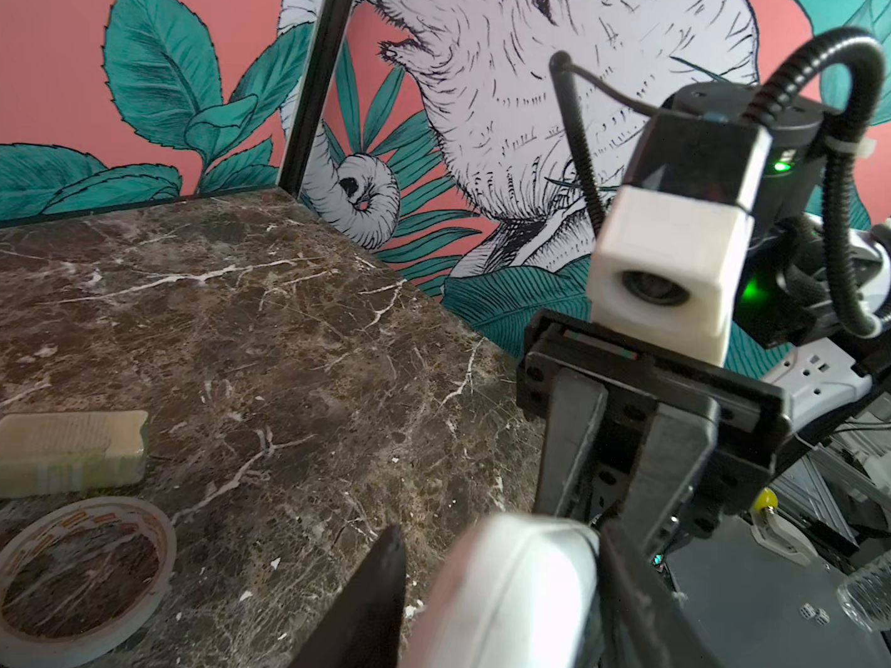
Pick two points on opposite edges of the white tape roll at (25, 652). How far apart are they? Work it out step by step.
Physical size ~ 9.4 cm
Opposite edges: (35, 521), (117, 645)
Size in pixels = sqrt((117 - 35)**2 + (645 - 521)**2) = 149 px
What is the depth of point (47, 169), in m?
0.496
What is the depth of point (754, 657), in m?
0.509
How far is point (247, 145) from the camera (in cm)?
72.9
